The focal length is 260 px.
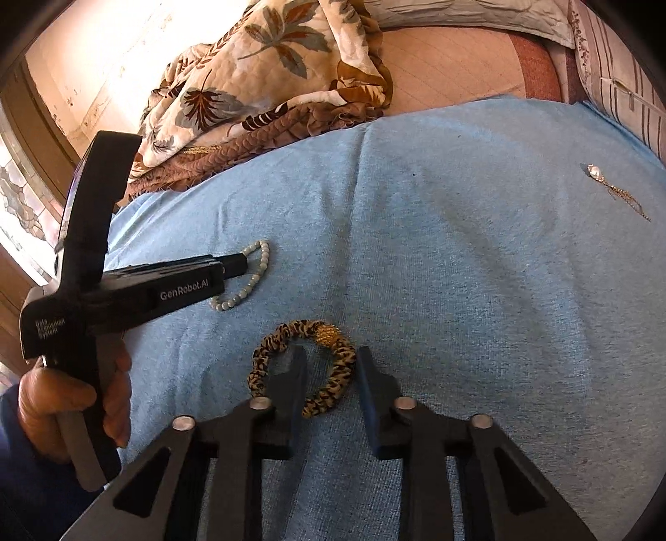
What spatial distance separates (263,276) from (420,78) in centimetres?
38.9

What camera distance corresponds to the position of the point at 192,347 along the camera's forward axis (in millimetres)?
175

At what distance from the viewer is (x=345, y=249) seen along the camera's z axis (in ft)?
0.57

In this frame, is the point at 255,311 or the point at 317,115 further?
the point at 317,115

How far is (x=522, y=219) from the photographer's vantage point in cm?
12.9

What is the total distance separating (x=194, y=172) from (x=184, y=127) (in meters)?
0.12

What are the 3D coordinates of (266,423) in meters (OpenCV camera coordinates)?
(-0.020, 0.043, 0.071)

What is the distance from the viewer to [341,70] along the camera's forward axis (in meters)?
0.29

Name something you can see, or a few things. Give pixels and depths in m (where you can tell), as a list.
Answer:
- gold bead [328,336]: 0.132 m
- pale stone [595,172]

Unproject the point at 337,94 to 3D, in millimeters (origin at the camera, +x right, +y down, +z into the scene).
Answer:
(14, -299, 315)

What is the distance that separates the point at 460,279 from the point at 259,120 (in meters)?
0.41

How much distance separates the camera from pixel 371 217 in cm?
18.5

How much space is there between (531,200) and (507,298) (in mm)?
89

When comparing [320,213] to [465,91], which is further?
[465,91]

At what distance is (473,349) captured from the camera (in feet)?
0.34

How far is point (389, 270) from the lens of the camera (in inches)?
5.94

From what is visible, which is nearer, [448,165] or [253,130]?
[448,165]

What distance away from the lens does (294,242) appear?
0.20 m
